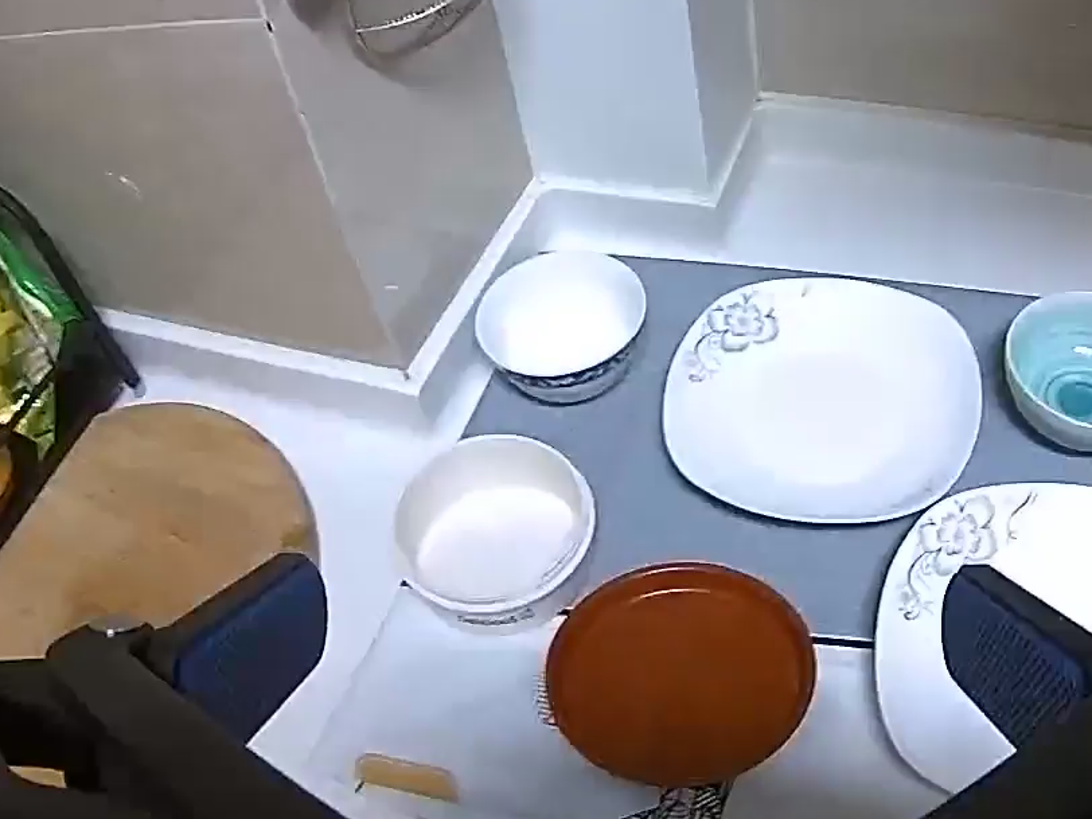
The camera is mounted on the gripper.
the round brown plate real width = 15cm
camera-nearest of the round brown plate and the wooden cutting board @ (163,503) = the round brown plate
